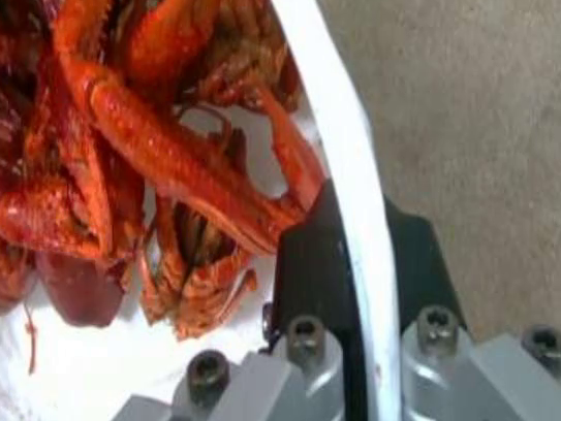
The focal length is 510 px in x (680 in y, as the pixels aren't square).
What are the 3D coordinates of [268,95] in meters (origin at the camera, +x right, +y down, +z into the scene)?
(-0.004, -0.027, 0.156)

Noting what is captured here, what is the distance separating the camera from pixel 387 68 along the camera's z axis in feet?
2.20

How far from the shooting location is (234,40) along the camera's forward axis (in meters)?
0.15

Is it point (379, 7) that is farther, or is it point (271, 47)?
point (379, 7)

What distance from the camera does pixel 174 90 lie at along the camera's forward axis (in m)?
0.15

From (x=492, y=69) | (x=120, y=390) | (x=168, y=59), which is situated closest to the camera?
(x=168, y=59)

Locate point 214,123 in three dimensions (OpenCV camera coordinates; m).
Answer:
(-0.022, -0.022, 0.167)

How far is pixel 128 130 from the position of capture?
14.0 centimetres

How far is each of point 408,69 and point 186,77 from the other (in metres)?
0.56

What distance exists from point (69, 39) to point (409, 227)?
98 mm

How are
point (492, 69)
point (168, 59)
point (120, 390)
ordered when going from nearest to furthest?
1. point (168, 59)
2. point (120, 390)
3. point (492, 69)

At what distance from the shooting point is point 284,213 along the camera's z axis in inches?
6.00

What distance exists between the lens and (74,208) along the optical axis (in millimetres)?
158

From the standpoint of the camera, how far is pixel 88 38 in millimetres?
139

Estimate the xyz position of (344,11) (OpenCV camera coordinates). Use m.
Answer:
(0.088, -0.204, 0.671)

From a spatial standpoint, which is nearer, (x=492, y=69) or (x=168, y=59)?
(x=168, y=59)

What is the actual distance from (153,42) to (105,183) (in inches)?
1.38

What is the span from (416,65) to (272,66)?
54.7 centimetres

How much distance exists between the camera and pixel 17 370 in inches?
8.33

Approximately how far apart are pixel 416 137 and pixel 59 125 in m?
0.59

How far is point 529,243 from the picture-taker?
0.66m

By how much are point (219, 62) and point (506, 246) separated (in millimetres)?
613
